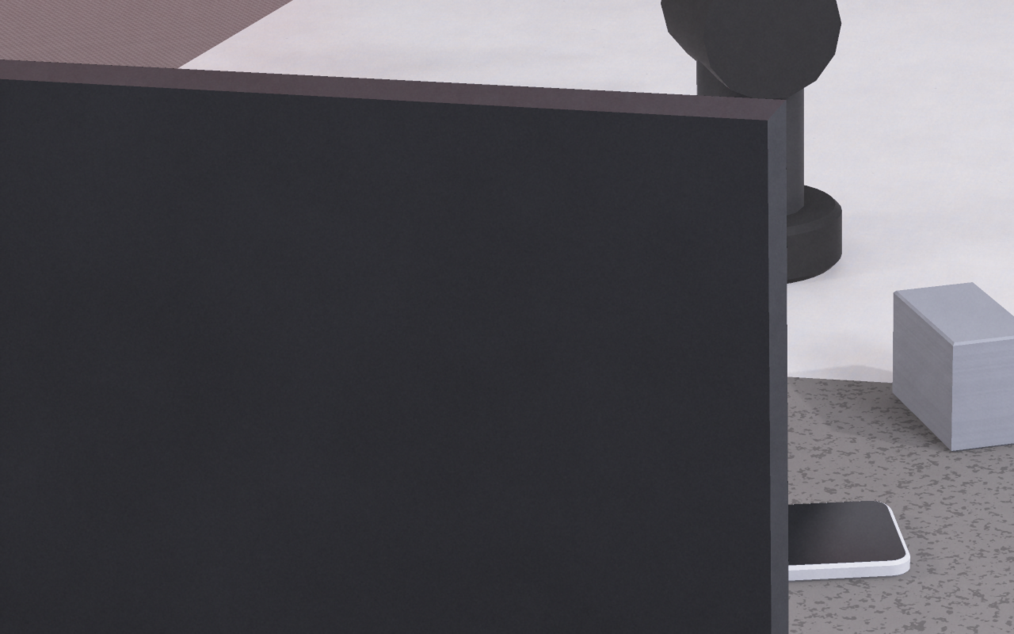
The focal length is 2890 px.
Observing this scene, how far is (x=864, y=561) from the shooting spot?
4.293 feet

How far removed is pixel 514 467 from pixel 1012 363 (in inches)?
27.33

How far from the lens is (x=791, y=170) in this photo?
67.26 inches

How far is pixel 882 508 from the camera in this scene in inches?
53.71

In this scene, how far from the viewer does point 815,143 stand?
1.98 meters

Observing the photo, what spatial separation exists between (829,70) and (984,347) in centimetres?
75.9

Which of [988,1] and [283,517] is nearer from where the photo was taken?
[283,517]

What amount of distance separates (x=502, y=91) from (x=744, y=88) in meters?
0.91

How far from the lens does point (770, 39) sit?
5.443ft

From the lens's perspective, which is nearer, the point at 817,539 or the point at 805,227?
the point at 817,539

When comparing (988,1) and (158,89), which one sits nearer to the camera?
(158,89)

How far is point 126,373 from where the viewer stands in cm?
82.1

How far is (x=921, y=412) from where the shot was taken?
4.867ft

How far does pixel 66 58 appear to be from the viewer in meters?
5.83

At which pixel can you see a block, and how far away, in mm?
(955, 364), 1431 mm

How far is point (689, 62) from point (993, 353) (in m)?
0.80

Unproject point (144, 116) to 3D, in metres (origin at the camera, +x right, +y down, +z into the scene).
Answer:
(-0.099, -0.055, 0.792)

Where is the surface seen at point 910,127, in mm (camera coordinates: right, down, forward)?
(281, -132, 2010)
